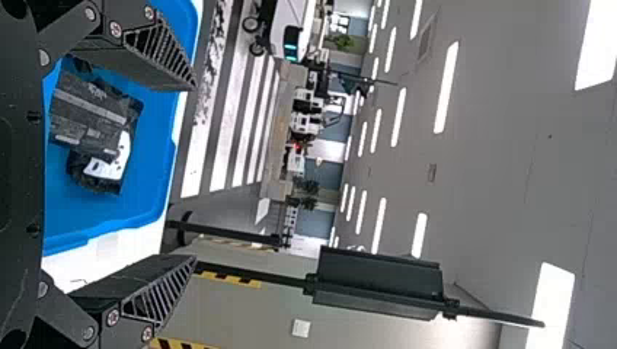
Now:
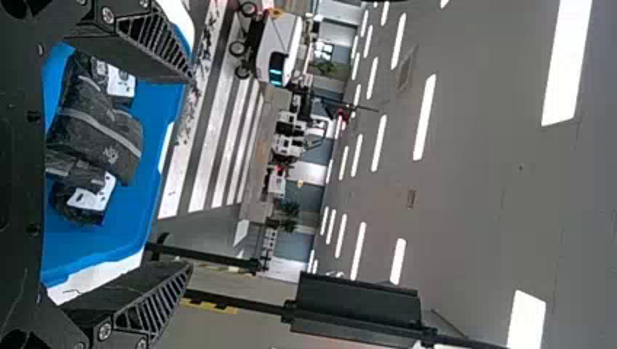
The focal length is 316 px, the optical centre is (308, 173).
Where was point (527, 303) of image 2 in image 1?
[554, 274]
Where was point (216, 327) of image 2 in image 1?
[241, 300]
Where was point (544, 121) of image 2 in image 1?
[578, 85]
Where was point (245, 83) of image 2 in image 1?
[260, 60]
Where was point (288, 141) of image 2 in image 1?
[306, 119]
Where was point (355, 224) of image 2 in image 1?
[375, 200]
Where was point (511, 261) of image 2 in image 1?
[538, 233]
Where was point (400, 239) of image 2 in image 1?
[422, 213]
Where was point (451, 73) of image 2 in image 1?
[476, 39]
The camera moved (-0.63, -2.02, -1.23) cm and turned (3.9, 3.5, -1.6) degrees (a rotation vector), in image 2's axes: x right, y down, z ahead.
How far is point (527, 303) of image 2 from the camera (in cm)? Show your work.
In image 1: (554, 274)
Lens distortion: small
Corrected for the turn = (554, 274) rotated by (-3.9, -3.5, 1.6) degrees = (527, 300)
Shift in y = 300 - 303 = -3 px, too small to triangulate
Depth ~ 205.4 cm
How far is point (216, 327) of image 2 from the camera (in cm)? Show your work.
In image 1: (241, 300)
Lens distortion: small
Corrected for the turn = (241, 300) rotated by (-3.9, -3.5, 1.6) degrees = (214, 326)
Shift in x = 214 - 216 = -2 px, too small to triangulate
Depth ~ 234.7 cm
